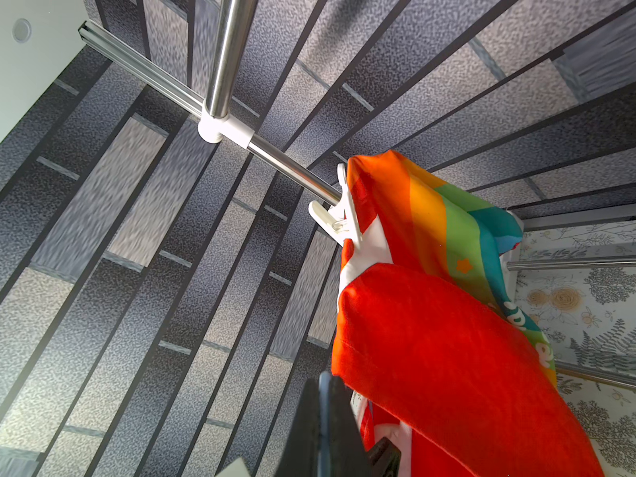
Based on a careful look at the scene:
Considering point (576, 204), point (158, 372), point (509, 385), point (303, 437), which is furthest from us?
point (158, 372)

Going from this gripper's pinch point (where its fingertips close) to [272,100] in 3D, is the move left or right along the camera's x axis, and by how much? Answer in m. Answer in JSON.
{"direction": "left", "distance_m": 0.099}

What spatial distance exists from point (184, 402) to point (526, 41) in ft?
2.82

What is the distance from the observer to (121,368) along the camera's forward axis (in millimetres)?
573

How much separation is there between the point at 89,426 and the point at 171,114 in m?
0.66

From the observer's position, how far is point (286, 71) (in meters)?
0.50

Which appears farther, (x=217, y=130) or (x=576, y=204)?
(x=576, y=204)

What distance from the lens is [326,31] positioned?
0.41 m

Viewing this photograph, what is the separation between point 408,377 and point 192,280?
587 millimetres

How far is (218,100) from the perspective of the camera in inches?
10.65

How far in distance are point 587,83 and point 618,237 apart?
0.816 feet

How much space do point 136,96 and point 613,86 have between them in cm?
85.7

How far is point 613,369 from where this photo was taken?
36.9 cm

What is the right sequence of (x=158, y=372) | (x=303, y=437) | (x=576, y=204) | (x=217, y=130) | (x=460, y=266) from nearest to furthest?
(x=303, y=437) → (x=460, y=266) → (x=217, y=130) → (x=576, y=204) → (x=158, y=372)

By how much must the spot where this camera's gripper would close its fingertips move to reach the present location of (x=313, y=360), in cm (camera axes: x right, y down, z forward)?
(-1.2, 27.9, 67.6)

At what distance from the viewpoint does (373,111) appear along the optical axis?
0.51 m

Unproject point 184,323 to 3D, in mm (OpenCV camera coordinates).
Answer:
(-315, 188, 631)

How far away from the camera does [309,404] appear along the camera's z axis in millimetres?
79

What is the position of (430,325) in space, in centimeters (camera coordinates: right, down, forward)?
(9.0, 6.4, 21.1)

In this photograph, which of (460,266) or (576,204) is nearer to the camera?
(460,266)

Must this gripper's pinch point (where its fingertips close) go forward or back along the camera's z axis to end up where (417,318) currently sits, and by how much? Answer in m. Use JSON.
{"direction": "forward", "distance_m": 0.117}

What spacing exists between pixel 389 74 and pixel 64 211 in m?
0.68

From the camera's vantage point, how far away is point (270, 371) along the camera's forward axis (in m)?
0.71

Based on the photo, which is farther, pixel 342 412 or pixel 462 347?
pixel 462 347

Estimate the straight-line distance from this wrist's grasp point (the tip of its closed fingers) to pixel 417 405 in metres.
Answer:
0.12

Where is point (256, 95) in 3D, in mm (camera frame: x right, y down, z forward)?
(-132, -291, 587)

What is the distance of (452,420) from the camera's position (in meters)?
0.18
